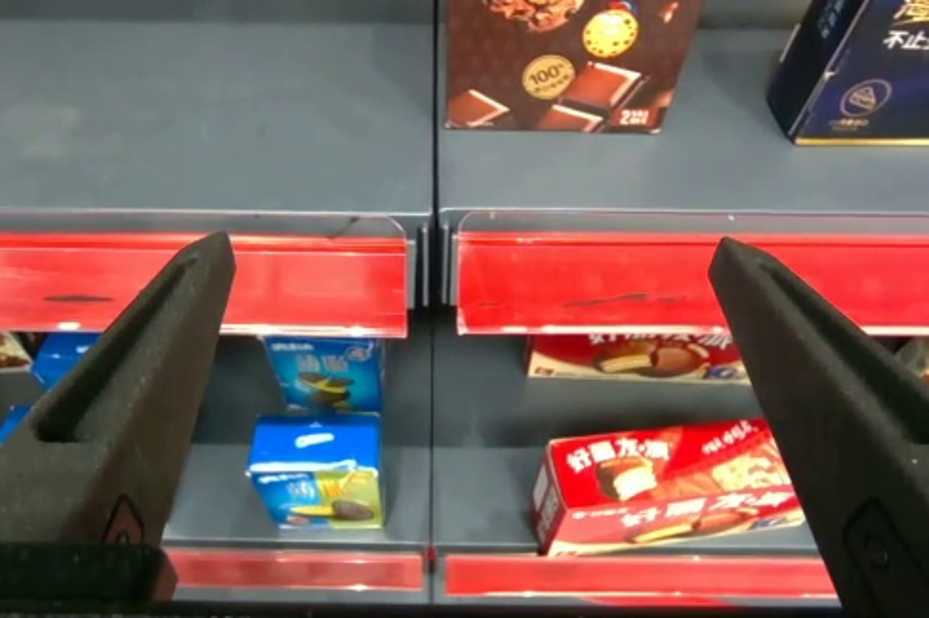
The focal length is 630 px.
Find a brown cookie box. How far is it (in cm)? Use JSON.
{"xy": [577, 27], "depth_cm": 23.3}
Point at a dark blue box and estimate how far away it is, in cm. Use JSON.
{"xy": [920, 37], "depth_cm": 22.8}
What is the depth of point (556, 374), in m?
0.670
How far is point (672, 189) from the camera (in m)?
0.249
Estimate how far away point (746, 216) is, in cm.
24.0
